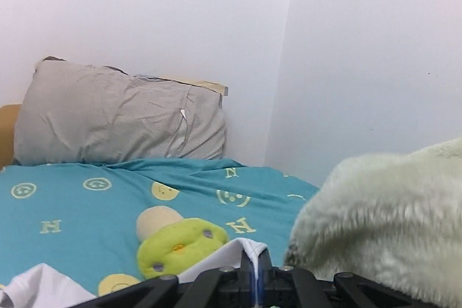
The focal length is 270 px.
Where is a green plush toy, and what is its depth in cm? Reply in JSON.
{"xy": [174, 243], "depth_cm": 34.8}
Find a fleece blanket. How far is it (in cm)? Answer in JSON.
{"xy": [441, 223], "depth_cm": 6.5}
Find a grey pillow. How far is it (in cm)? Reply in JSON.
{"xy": [80, 113], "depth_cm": 64.0}
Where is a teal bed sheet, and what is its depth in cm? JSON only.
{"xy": [70, 218], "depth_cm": 44.7}
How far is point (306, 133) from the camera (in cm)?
96.9
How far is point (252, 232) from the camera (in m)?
0.53
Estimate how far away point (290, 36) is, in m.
1.00
